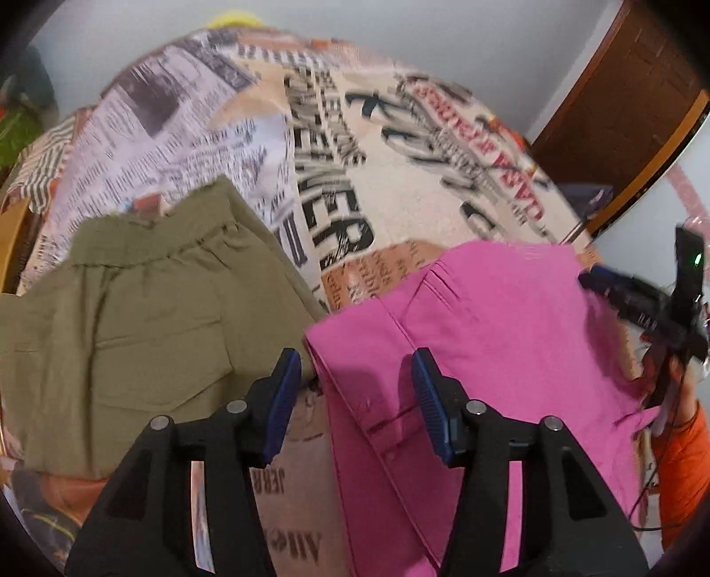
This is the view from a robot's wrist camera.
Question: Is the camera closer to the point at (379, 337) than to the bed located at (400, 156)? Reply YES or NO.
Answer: YES

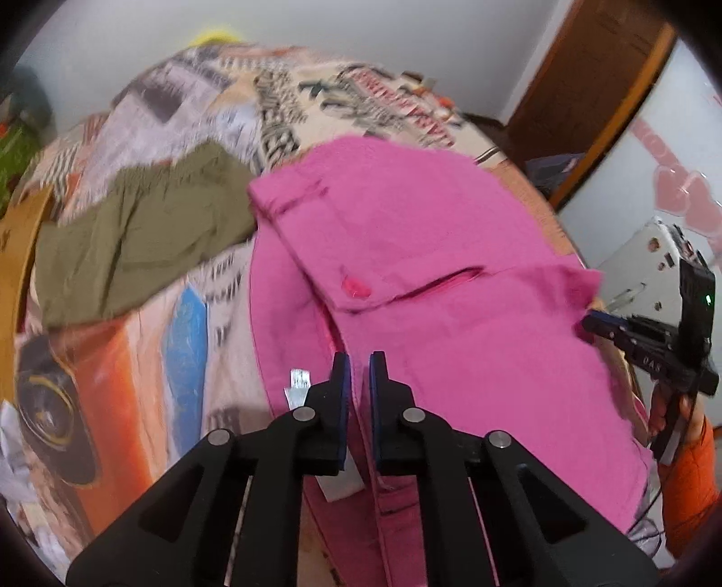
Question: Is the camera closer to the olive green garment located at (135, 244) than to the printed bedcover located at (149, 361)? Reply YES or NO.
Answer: NO

